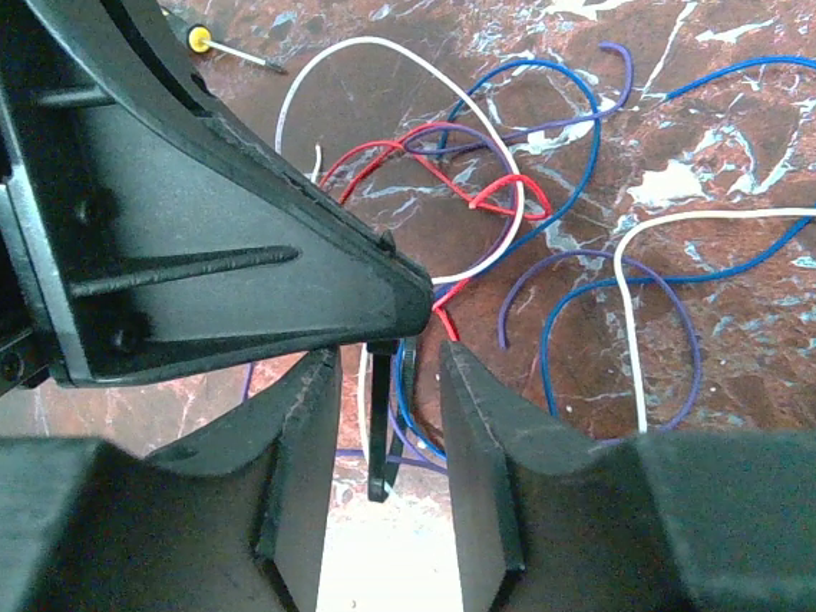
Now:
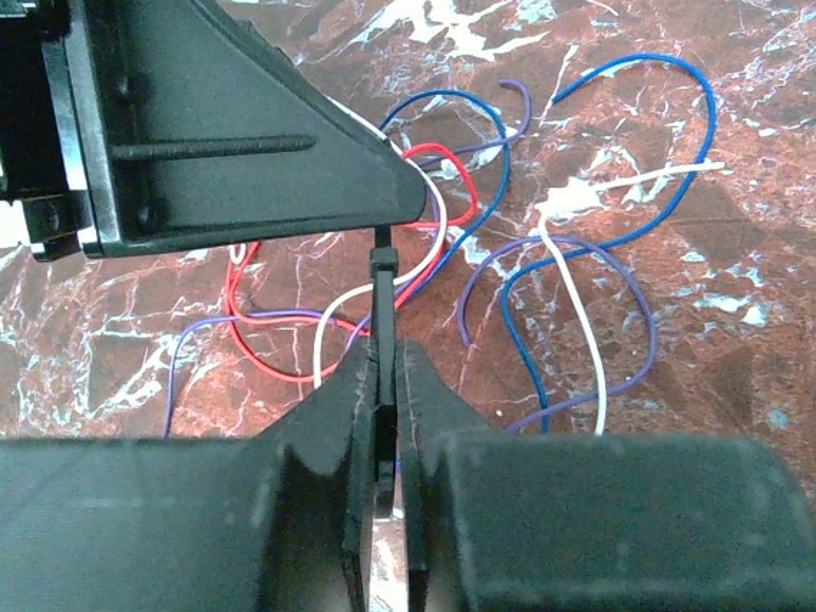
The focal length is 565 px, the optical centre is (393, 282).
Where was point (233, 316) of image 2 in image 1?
hidden
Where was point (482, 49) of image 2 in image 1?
[583, 5]
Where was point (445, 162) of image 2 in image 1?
[532, 135]
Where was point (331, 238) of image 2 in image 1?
[411, 208]
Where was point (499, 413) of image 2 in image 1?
[569, 409]
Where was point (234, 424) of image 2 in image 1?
hidden
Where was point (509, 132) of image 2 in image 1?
[606, 104]
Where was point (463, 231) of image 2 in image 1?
[547, 212]
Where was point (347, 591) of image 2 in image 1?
on the gripper
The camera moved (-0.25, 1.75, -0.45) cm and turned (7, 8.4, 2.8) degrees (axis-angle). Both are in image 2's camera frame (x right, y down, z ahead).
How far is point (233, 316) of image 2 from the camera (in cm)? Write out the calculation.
Match in image 1: hidden, so can't triangulate
Estimated depth ≈ 24.7 cm
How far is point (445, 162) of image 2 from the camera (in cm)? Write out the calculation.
Match in image 1: (532, 135)
Lens distortion: small
Corrected for the turn = (532, 135) rotated by (-7, -8.4, -2.8) degrees = (439, 205)
Disparity in y = 205 − 162 = 43 px
Pixels from centre = 205 − 282 = -77 px
Depth = (focal length × move down − pixels from centre × move ahead) ÷ disparity = (565 × 1.75 − (-77) × (-0.45)) ÷ 43 = (988.75 − 34.65) ÷ 43 = 954.1 ÷ 43 = 22.2 cm
